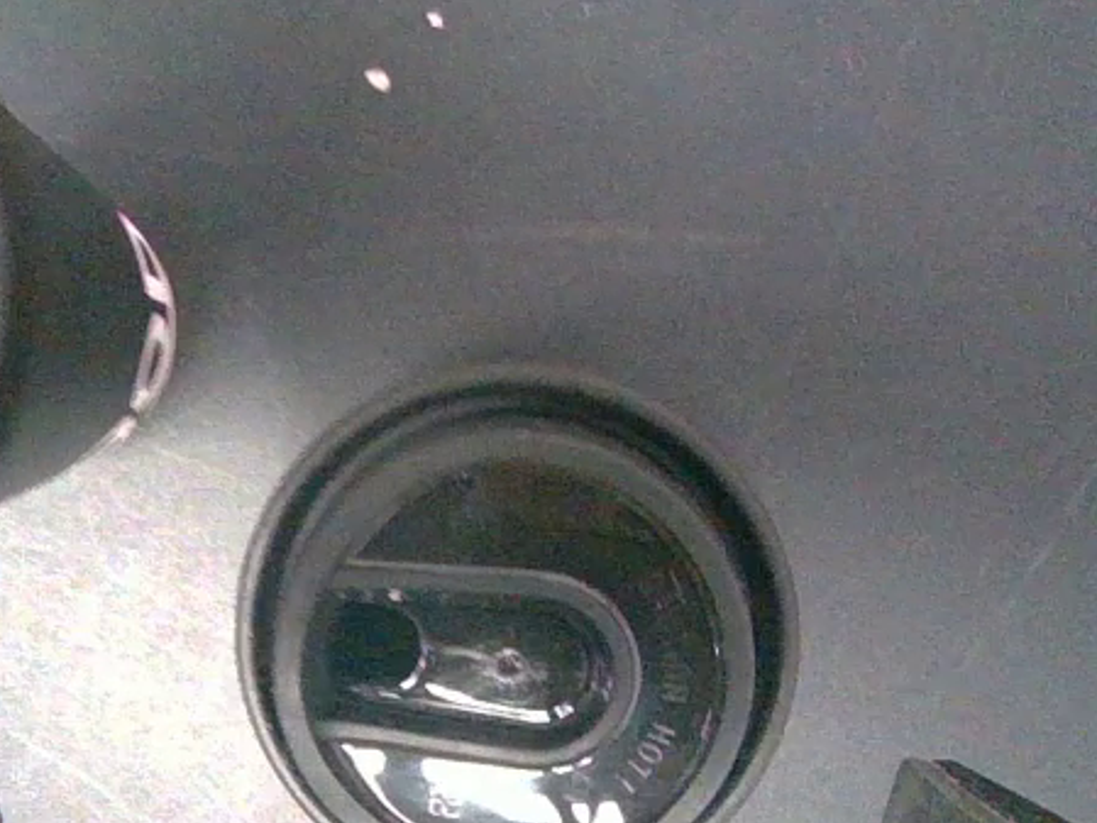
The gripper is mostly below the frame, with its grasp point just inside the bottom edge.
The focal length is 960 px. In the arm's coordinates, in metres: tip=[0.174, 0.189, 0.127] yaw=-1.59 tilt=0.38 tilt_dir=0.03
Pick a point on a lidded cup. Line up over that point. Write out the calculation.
Lidded cup: pixel (514, 638)
Spot straight below the gripper: (444, 677)
Offset right in the picture ≈ 0.010 m
Offset up in the picture ≈ 0.006 m
Picture right, in the arm's axes = (cos(yaw), sin(yaw)) = (cos(-1.59), sin(-1.59)) = (-0.019, -1.000)
Picture up, in the arm's axes = (-sin(yaw), cos(yaw)) = (1.000, -0.019)
Move = offset right × picture right + offset up × picture up = 0.010 × (-0.019, -1.000) + 0.006 × (1.000, -0.019) = (0.006, -0.010) m
Target = tip + move = (0.174, 0.189) + (0.006, -0.010) = (0.180, 0.179) m
Length of the move = √(0.006² + (-0.010)²) = 0.012 m
Lined up before moving (within 0.02 m)? 0.012 < 0.02, so yes
